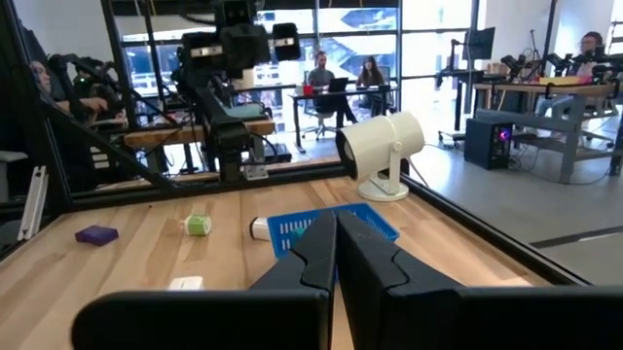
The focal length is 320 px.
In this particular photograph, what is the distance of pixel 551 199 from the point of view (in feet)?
7.98

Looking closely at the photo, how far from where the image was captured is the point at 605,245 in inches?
71.83

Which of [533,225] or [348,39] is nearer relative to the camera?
[533,225]

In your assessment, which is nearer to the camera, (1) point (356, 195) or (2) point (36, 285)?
(2) point (36, 285)

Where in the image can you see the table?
(348, 92)

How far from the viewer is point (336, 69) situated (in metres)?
4.33

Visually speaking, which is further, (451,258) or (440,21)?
(440,21)

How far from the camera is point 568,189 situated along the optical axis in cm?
258.5

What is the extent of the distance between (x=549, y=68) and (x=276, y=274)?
417.8 cm

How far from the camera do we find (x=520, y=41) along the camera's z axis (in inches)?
148.71

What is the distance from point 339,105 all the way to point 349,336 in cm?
385.8

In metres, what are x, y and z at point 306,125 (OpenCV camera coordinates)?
(-0.054, -0.612, 4.194)

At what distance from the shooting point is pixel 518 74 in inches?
131.36

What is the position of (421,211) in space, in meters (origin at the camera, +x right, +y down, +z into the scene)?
(0.204, 0.072, 0.579)

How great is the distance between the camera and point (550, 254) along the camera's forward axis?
5.826ft

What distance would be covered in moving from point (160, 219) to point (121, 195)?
0.16 meters

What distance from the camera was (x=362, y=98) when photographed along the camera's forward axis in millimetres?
4155

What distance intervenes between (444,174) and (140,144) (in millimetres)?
2627
